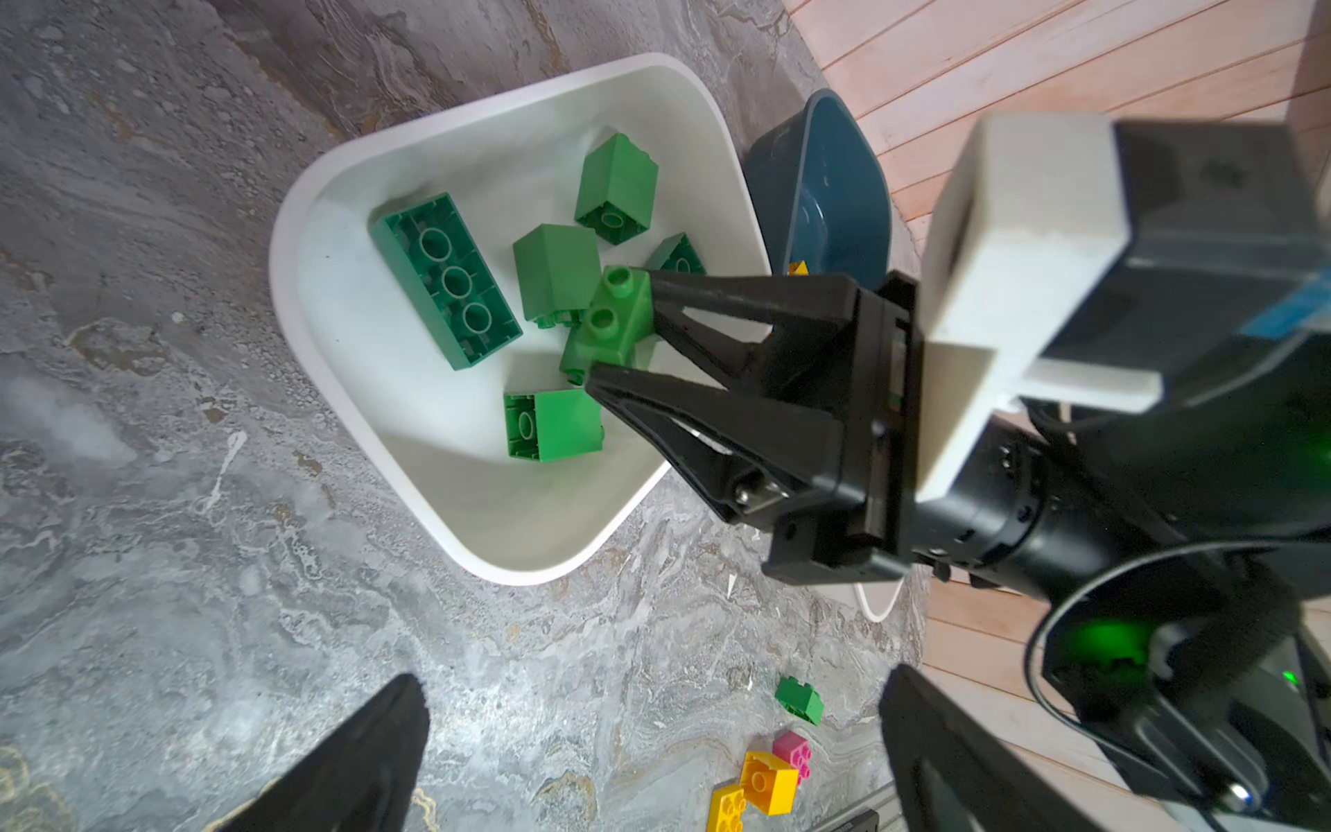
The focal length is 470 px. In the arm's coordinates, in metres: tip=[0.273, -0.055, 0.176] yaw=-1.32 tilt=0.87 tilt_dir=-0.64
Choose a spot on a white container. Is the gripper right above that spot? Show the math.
White container: pixel (520, 518)
Going straight down, the gripper lands at: (401, 557)
Gap right in the image ≈ 0.047 m
Gap up in the image ≈ 0.014 m
Image right, in the arm's axes = (cos(yaw), sin(yaw)) = (cos(-1.32), sin(-1.32)) = (0.248, -0.969)
Image up, in the arm's axes = (-sin(yaw), cos(yaw)) = (0.969, 0.248)
Move = gap right × image right + gap up × image up = 0.047 × (0.248, -0.969) + 0.014 × (0.969, 0.248) = (0.025, -0.042) m
Target = tip + move = (0.273, -0.055) + (0.025, -0.042) = (0.298, -0.097) m
Length of the move = √(0.025² + (-0.042)²) = 0.049 m
Lined up (within 0.02 m)? 0.049 ≥ 0.02, so no
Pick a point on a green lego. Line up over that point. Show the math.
Green lego: pixel (617, 195)
Going straight down, the gripper lands at: (401, 557)
Gap right in the image ≈ 0.092 m
Gap up in the image ≈ 0.175 m
Image right, in the arm's axes = (cos(yaw), sin(yaw)) = (cos(-1.32), sin(-1.32)) = (0.248, -0.969)
Image up, in the arm's axes = (-sin(yaw), cos(yaw)) = (0.969, 0.248)
Move = gap right × image right + gap up × image up = 0.092 × (0.248, -0.969) + 0.175 × (0.969, 0.248) = (0.192, -0.046) m
Target = tip + move = (0.273, -0.055) + (0.192, -0.046) = (0.465, -0.101) m
Length of the move = √(0.192² + (-0.046)²) = 0.197 m
Already lined up (within 0.02 m)? 0.197 ≥ 0.02, so no
